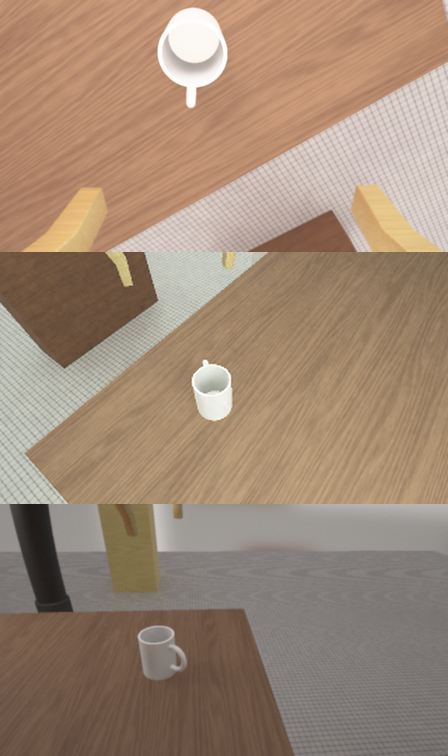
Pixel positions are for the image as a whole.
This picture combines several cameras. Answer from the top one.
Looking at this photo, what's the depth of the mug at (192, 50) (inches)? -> 14.6
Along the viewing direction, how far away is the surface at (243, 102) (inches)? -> 16.2
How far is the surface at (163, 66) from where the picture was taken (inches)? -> 11.7
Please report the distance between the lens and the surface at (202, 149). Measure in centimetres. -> 44.3
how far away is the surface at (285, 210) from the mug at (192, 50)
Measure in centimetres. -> 155.9
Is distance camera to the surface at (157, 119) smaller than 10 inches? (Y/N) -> N
